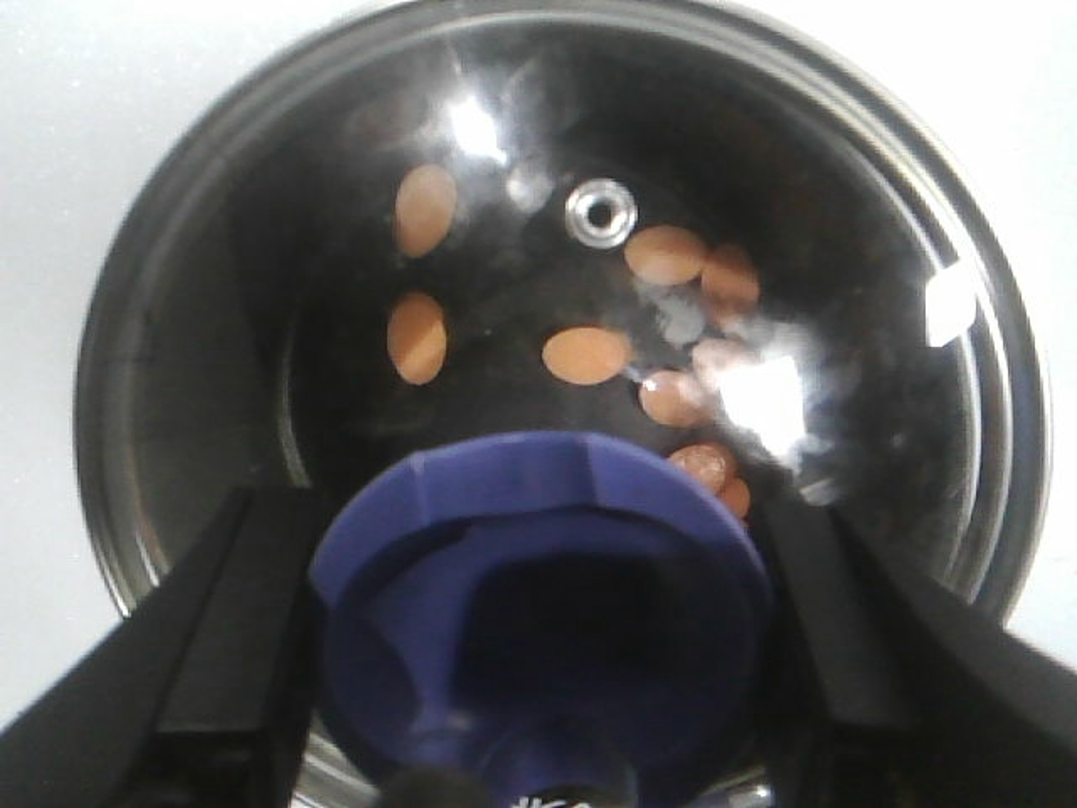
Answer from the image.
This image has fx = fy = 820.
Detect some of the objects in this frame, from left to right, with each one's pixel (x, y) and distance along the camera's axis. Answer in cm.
shiny metal bowl: [372, 251], 23.7 cm
orange bean: [418, 337], 24.1 cm
orange bean: [426, 204], 23.4 cm
orange bean: [579, 356], 24.4 cm
orange bean: [667, 255], 24.1 cm
orange bean: [670, 398], 24.8 cm
orange bean: [710, 463], 25.0 cm
orange bean: [712, 359], 24.6 cm
orange bean: [731, 290], 24.2 cm
orange bean: [736, 494], 25.2 cm

